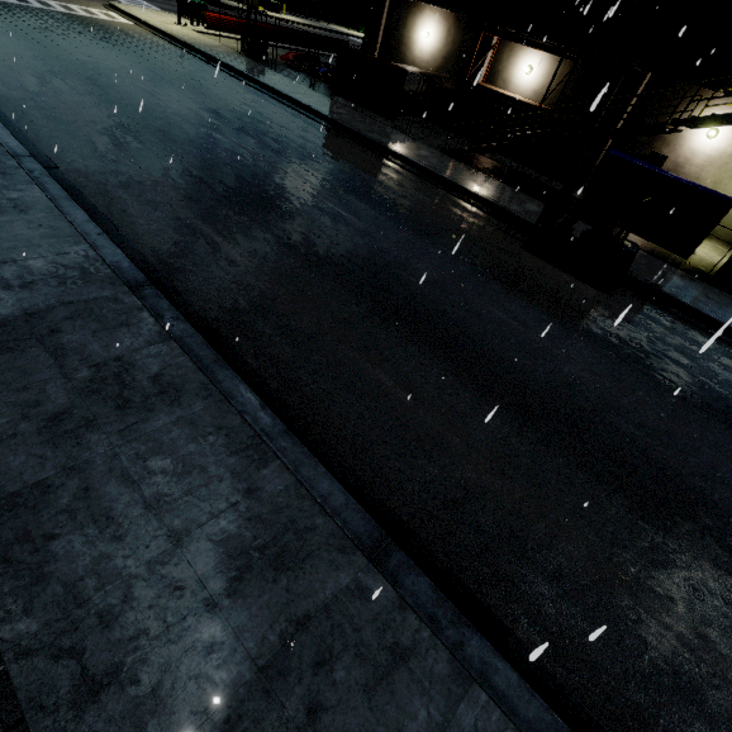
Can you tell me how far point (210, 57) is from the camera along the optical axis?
20.7 metres

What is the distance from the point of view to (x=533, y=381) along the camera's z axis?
716 centimetres

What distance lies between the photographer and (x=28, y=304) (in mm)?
5172

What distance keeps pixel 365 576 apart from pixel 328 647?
2.16 feet

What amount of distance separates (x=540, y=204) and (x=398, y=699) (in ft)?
51.6

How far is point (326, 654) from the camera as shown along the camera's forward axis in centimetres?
321

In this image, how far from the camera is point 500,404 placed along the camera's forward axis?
6.47m

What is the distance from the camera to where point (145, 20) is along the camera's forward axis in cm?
2347

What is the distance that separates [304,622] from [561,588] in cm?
288

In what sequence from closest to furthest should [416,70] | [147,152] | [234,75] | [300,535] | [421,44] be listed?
[300,535]
[147,152]
[234,75]
[416,70]
[421,44]

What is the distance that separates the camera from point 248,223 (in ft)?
29.2

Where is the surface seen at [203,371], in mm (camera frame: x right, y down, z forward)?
(-2054, 76, 5057)

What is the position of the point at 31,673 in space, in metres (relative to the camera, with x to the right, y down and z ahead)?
(-2.30, 2.11, 2.69)

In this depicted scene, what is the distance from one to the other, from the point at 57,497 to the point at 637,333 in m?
11.1

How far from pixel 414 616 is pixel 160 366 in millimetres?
3964

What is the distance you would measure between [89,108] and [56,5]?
17.9 meters

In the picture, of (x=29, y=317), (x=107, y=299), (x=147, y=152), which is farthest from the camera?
(x=147, y=152)

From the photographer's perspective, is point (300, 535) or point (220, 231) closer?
point (300, 535)

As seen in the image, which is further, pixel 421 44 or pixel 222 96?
pixel 421 44

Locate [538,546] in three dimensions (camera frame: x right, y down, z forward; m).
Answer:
(2.01, 2.11, 4.74)

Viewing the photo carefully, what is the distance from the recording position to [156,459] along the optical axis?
406cm

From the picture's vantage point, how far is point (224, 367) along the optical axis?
5.18m

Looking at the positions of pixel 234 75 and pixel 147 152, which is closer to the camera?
pixel 147 152
